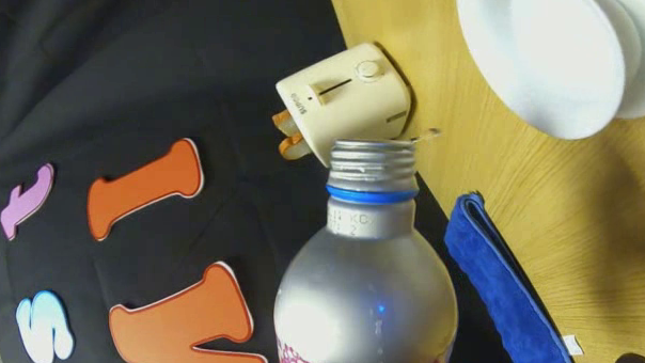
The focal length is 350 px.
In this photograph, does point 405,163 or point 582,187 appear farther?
point 582,187

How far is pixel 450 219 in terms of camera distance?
48.1 centimetres

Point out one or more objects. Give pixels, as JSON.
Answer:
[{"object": "white cup", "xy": [541, 49]}, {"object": "water bottle", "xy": [365, 327]}]

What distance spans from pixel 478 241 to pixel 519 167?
0.14m

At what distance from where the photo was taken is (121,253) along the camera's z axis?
1.939ft

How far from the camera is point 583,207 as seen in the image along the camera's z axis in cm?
18.0

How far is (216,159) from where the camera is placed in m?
0.58

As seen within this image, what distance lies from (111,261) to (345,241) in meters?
0.68

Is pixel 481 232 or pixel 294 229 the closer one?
pixel 481 232

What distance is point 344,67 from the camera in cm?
41.4

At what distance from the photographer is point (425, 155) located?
50.5 centimetres

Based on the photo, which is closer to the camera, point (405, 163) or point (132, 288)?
point (405, 163)

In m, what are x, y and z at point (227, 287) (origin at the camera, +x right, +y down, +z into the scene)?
(-0.156, 0.188, 0.512)

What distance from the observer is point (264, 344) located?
0.46 m

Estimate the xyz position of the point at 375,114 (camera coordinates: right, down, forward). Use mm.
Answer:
(65, -98, 424)

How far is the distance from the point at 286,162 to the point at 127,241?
0.37m

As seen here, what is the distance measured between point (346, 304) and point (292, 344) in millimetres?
23

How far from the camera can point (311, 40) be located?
0.55 metres
